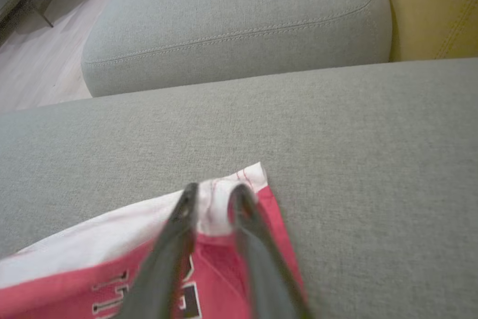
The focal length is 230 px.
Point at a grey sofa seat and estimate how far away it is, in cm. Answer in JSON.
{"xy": [173, 38], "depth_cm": 37.3}
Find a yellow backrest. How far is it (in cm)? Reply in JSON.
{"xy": [449, 17], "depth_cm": 23.0}
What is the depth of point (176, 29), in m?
0.37
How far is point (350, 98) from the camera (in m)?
0.18
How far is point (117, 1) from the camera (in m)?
0.46
